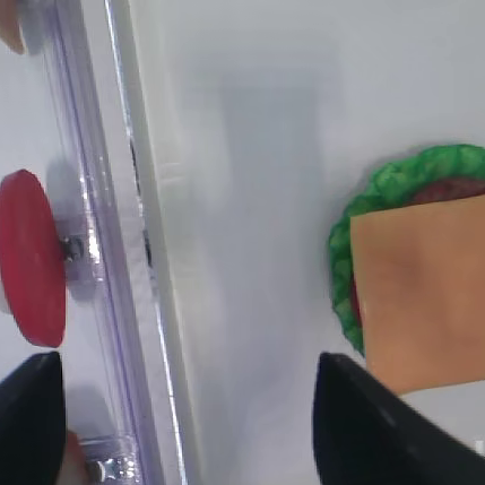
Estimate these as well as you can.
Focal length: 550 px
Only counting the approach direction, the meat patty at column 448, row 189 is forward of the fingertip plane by 14.8 cm.
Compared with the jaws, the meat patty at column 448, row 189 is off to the right.
